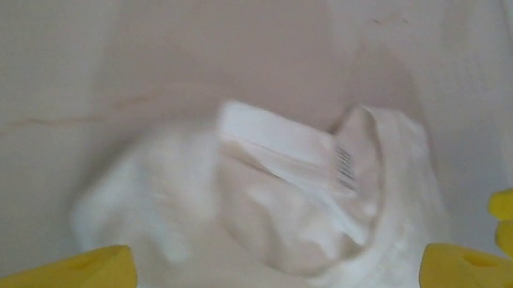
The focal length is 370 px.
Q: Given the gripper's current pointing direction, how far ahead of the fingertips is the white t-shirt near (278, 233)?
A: 0.068 meters
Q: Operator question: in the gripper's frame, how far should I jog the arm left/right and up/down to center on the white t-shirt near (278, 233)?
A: right 0.001 meters, down 0.051 meters
